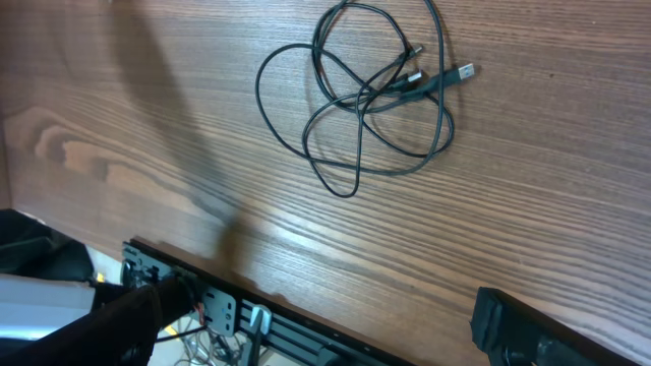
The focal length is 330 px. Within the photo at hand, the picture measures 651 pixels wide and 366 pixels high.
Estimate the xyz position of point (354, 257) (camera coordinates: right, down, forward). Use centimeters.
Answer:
(3.8, 8.8, 38.7)

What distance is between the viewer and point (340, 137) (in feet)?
1.210

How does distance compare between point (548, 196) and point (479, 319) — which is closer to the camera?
point (479, 319)

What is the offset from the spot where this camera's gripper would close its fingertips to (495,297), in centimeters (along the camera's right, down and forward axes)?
(4.6, -0.4, -0.8)

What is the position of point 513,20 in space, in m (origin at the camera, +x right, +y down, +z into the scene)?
(0.166, -0.140, 0.283)

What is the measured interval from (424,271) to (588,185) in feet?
0.552

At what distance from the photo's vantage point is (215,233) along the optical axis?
0.475 metres

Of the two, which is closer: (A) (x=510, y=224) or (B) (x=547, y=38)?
(B) (x=547, y=38)

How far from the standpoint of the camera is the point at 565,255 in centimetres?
29.7

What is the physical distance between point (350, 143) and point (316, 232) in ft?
0.381

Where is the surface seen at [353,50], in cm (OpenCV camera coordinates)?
(3.3, -13.9, 34.6)

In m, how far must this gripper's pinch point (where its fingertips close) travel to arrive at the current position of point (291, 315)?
0.363

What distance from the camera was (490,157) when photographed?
309 millimetres

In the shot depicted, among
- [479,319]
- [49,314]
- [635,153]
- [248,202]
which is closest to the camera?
[479,319]

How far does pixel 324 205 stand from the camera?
392mm

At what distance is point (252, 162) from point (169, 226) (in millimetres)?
198

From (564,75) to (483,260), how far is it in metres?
0.181

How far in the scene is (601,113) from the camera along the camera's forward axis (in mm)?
269

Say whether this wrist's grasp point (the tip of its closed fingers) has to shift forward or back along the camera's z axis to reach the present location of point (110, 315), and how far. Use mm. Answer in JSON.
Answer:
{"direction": "back", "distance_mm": 22}

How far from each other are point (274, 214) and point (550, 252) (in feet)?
0.984

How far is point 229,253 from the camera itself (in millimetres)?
470

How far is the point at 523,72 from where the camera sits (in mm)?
287

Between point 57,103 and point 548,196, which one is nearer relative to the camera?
point 548,196

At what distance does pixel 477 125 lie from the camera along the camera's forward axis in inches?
12.16

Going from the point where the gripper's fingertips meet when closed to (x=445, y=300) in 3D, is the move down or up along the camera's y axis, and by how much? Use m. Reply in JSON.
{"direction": "down", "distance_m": 0.091}

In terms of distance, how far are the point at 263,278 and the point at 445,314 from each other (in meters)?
0.234

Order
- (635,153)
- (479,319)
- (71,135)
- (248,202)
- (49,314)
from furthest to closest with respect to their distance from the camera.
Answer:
(71,135) → (248,202) → (49,314) → (635,153) → (479,319)
